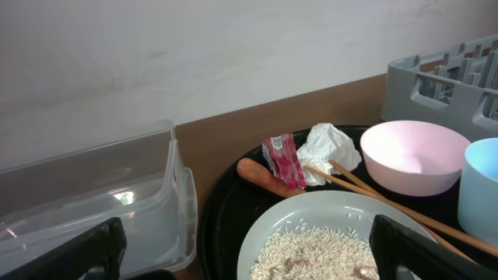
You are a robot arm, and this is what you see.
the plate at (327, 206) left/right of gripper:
right
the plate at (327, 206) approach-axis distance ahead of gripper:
16.6 centimetres
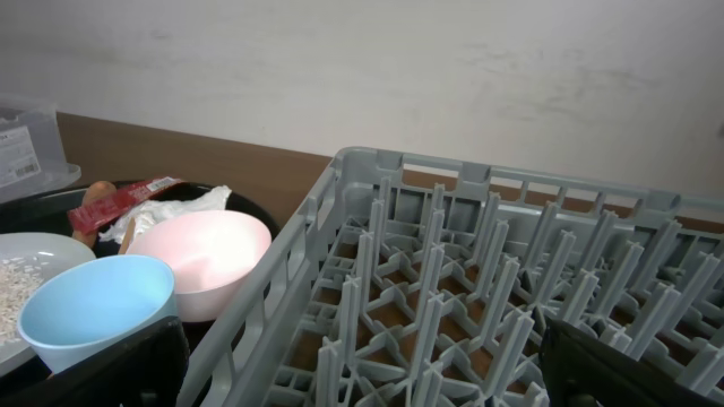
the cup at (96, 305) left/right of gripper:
left
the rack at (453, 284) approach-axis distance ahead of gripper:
22.7 centimetres
